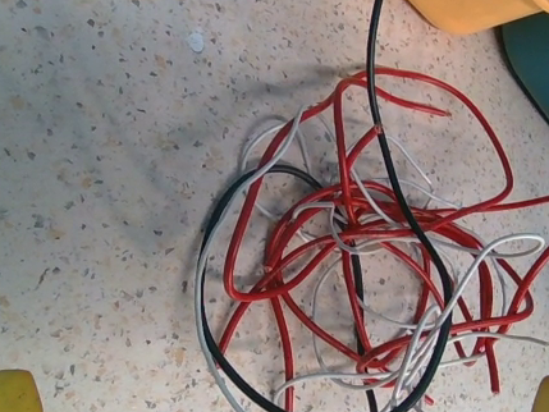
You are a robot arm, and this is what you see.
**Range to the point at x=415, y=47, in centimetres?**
Maybe 28 centimetres.

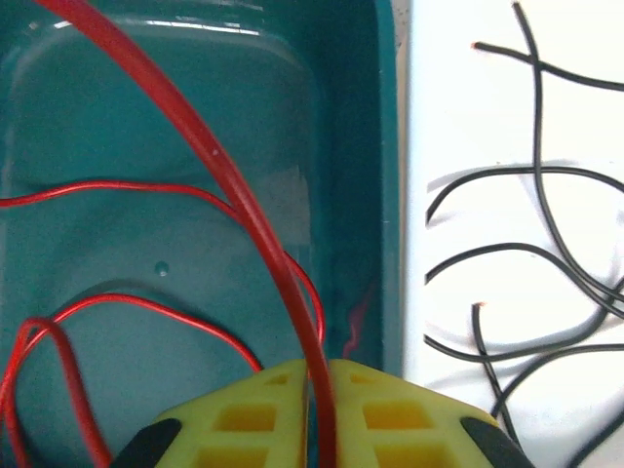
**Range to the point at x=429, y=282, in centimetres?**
Maybe 17 centimetres.

